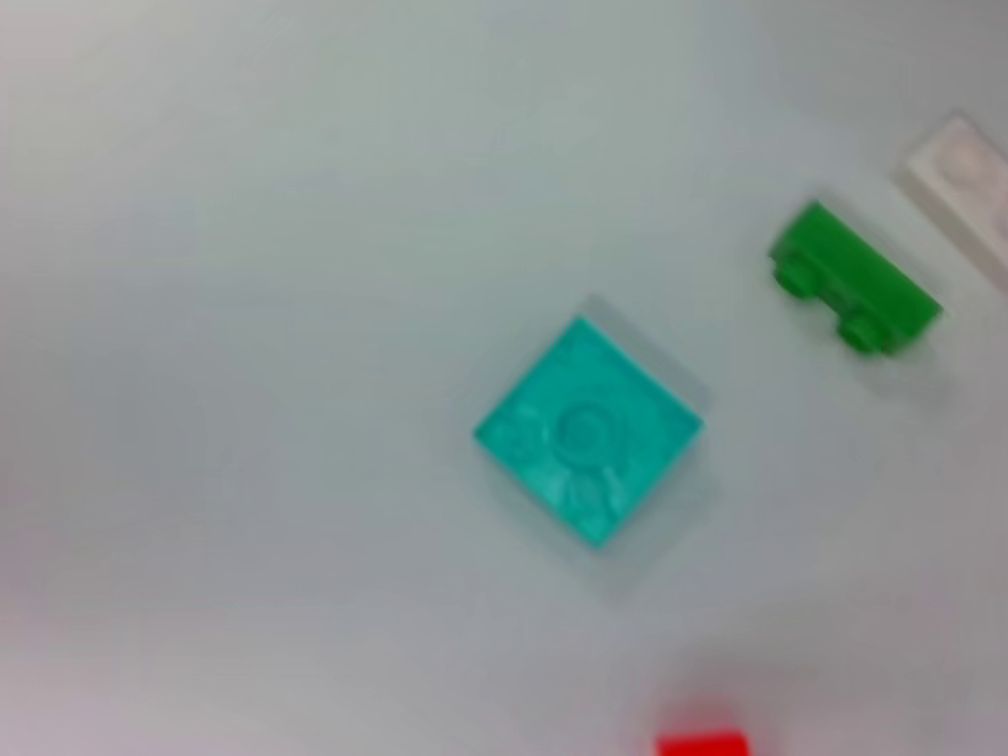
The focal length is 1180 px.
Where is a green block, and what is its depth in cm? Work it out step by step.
Location: (819, 254)
Endpoints: (784, 230), (912, 339)
Span in the image = √((912 - 784)² + (339 - 230)²) = 168 px
Physical span ≈ 3.1 cm
Distance = focal length × physical span / span in the image = 1180 × 3.1 / 168 = 21.8 cm
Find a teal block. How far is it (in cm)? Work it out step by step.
Location: (589, 429)
Endpoints: (526, 376), (651, 488)
Span in the image = √((651 - 526)² + (488 - 376)²) = 168 px
Physical span ≈ 3.2 cm
Distance = focal length × physical span / span in the image = 1180 × 3.2 / 168 = 22.5 cm
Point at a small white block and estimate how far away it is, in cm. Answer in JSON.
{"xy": [983, 201], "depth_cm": 23.8}
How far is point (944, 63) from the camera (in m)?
0.25
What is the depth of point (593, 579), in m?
0.23
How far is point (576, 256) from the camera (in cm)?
24.3
